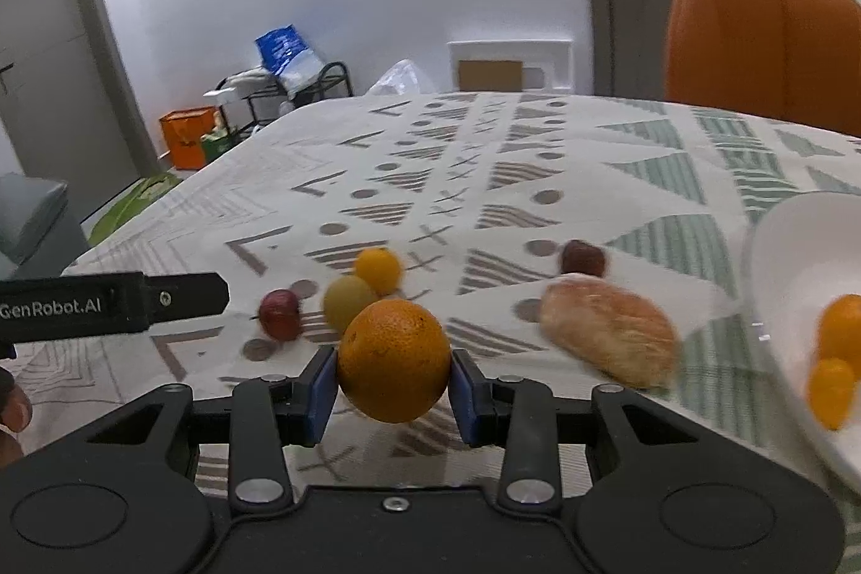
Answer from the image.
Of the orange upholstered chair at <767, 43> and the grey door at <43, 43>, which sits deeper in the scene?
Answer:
grey door
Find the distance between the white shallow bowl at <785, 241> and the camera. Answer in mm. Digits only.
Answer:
170
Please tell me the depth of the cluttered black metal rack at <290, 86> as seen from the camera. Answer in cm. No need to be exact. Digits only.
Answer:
177
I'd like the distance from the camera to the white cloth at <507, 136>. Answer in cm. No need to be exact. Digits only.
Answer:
38
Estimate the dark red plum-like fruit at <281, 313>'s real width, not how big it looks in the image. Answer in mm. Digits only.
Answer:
22
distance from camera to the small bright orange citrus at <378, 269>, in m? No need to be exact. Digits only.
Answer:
0.23
